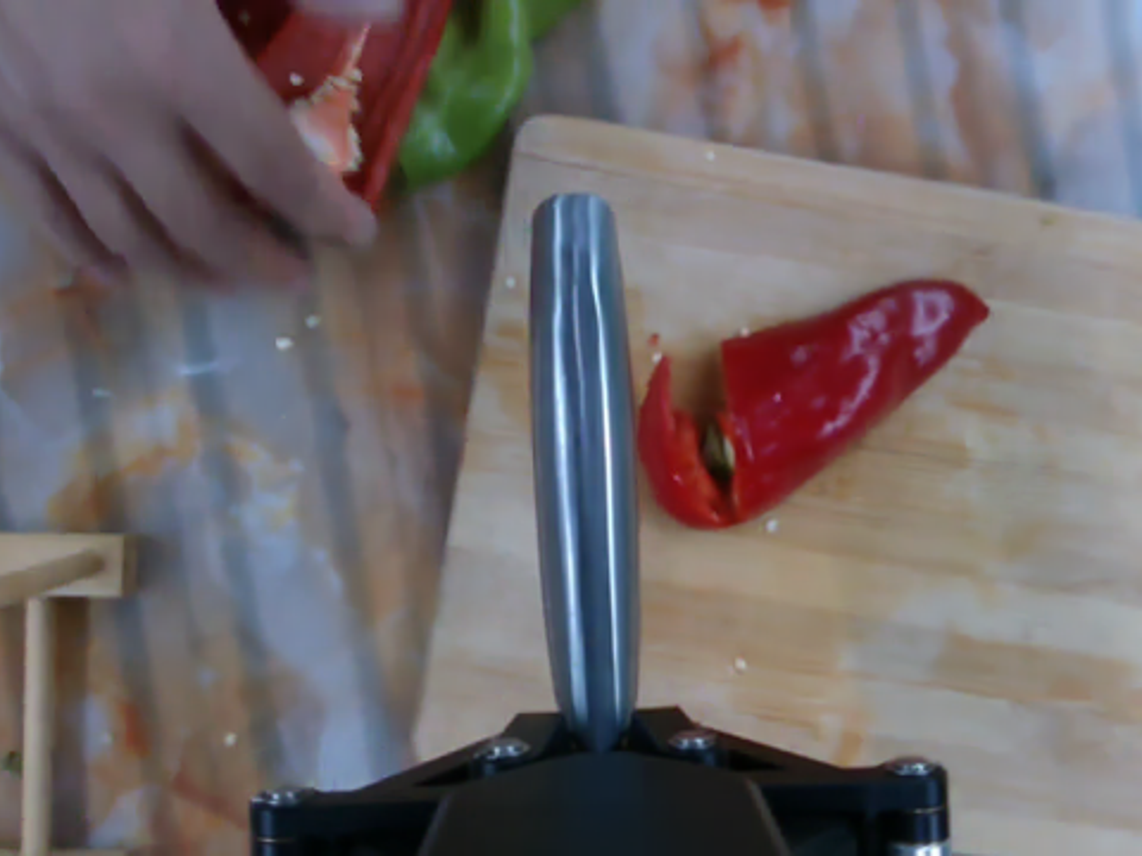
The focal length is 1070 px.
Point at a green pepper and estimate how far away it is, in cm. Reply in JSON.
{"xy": [481, 70], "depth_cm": 37.5}
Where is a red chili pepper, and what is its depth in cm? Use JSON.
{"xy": [819, 376], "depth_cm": 37.4}
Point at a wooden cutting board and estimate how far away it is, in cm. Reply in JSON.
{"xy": [1031, 605], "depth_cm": 39.6}
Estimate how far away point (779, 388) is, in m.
0.373
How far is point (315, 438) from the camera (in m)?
0.396
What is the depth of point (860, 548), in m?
0.392
